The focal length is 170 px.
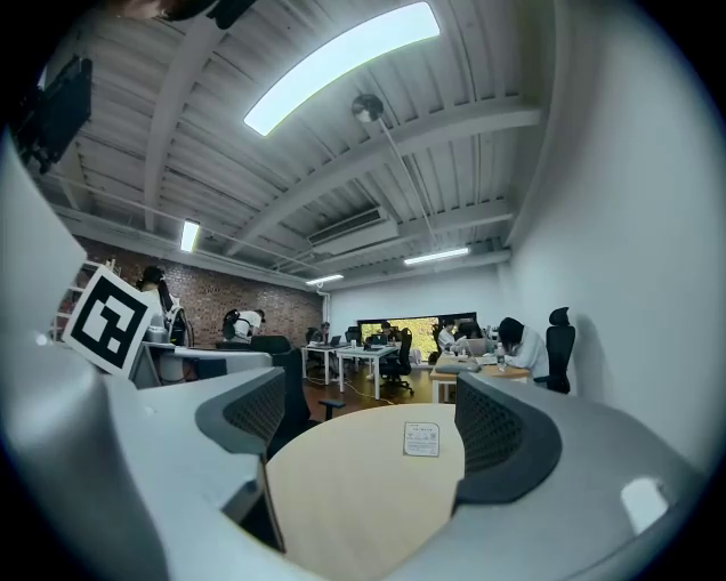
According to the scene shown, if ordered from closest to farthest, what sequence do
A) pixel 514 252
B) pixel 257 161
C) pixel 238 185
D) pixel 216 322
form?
1. pixel 257 161
2. pixel 238 185
3. pixel 514 252
4. pixel 216 322

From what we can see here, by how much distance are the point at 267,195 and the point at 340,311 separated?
416.5cm

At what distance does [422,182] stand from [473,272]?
2.760 m

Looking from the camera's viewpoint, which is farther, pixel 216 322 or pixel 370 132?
pixel 216 322

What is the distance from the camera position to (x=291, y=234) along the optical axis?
314.0 cm

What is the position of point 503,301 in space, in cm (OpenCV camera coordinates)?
(305.3, 25.1, 312.0)

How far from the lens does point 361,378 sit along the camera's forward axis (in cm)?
350.4

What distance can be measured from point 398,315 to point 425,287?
1.056m

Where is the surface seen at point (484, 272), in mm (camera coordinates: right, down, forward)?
(2877, -433, 3578)

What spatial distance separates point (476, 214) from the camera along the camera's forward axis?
2222 millimetres

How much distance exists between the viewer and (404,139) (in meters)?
1.138

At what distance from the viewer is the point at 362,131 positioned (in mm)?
1303

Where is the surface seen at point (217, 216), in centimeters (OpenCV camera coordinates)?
(-246.7, -125.0, 230.0)

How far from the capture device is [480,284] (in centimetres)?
362.4

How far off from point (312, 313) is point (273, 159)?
4.727m

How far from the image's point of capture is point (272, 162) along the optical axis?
1555 mm

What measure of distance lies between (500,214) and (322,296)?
5.426 m

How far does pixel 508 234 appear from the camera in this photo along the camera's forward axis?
7.948ft

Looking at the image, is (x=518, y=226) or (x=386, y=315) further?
(x=386, y=315)

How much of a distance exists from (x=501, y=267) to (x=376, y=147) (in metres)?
3.513

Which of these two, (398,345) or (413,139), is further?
(398,345)

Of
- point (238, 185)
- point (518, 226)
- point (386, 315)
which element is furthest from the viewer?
point (386, 315)

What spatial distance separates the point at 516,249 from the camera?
7.915 ft
